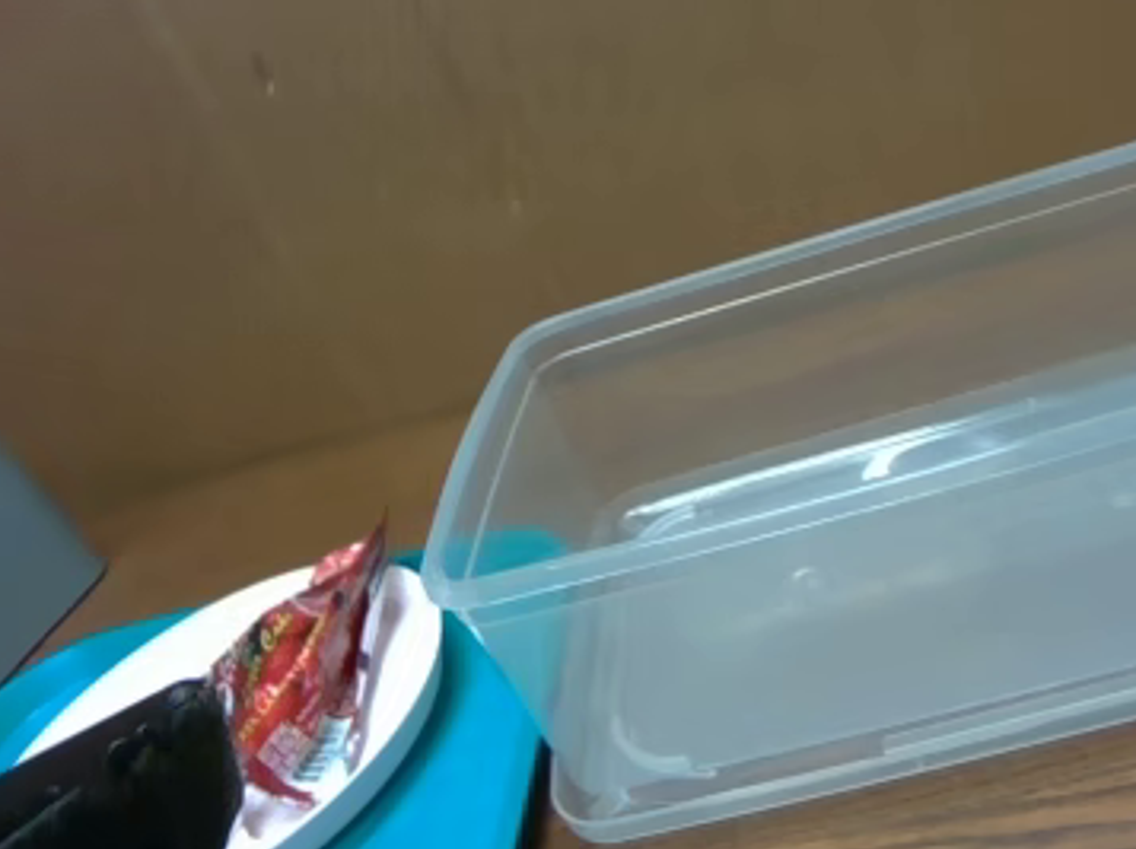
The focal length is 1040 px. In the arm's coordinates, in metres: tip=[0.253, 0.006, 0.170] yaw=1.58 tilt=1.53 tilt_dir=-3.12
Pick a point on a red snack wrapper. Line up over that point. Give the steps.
Red snack wrapper: at (291, 669)
Spot straight below the gripper: below the image
Offset right in the image: about -0.217 m
Offset up in the image: about 0.221 m
Image right, in the arm's axes = (cos(yaw), sin(yaw)) = (cos(1.58), sin(1.58)) = (-0.009, 1.000)
Image up, in the arm's axes = (-sin(yaw), cos(yaw)) = (-1.000, -0.009)
Move = offset right * image right + offset up * image up = -0.217 * (-0.009, 1.000) + 0.221 * (-1.000, -0.009) = (-0.219, -0.219) m
Target = tip + move = (0.253, 0.006) + (-0.219, -0.219) = (0.034, -0.213) m
Distance to move = sqrt((-0.219)^2 + (-0.219)^2) = 0.310 m
Lined up to begin with (within 0.02 m)? 0.310 >= 0.02, so no
